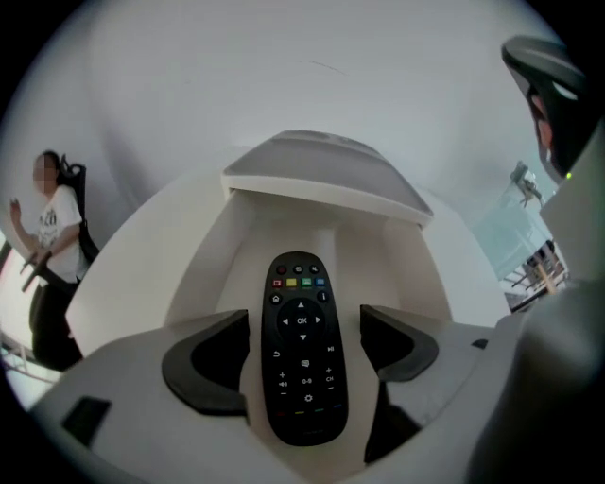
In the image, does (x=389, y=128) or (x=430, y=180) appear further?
(x=430, y=180)

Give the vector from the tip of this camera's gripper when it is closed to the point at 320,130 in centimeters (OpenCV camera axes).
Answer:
(4.1, -37.0, 23.7)

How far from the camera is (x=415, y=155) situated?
32.6cm

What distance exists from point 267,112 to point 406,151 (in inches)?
16.66

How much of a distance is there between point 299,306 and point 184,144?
29.00 inches

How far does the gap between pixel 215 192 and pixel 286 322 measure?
274 mm

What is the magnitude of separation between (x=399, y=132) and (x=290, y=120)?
31.2 cm

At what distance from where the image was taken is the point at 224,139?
0.401 meters

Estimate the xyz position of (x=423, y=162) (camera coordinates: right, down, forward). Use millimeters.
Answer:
(368, -245, 330)

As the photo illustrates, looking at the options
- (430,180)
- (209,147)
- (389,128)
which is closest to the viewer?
(389,128)

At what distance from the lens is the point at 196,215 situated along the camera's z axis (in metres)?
0.207

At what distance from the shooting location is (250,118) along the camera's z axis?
34.5 centimetres

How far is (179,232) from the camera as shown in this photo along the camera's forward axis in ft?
0.591

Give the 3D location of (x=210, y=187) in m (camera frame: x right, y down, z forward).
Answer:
(-0.195, -0.113, 0.258)

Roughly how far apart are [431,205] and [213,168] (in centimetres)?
61.5

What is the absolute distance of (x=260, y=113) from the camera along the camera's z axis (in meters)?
0.333

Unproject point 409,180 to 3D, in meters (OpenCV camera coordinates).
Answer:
(0.346, -0.201, 0.383)

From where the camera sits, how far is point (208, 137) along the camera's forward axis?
398 millimetres

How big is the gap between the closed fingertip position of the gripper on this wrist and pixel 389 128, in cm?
47.1

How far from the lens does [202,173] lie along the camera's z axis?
29.4 cm

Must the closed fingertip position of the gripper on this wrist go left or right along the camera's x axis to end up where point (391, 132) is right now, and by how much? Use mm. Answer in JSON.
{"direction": "right", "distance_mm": 238}

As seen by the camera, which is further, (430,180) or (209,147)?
(209,147)

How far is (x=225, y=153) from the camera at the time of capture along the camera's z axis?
14.78 inches

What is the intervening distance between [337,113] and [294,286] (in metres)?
0.441

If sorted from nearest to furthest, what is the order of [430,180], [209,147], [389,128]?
[389,128], [430,180], [209,147]
